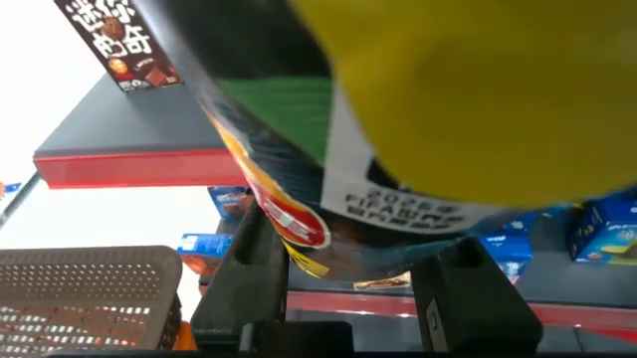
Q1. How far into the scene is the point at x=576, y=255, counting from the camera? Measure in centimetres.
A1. It's roughly 56.9 centimetres from the lens.

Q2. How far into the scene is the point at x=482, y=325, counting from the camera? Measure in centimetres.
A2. Its depth is about 6.8 centimetres.

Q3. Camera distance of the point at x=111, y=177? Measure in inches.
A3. Depth: 14.3 inches.

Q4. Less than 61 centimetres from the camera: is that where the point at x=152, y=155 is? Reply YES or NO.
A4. YES

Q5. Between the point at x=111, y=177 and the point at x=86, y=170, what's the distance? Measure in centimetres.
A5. I get 3.0 centimetres.

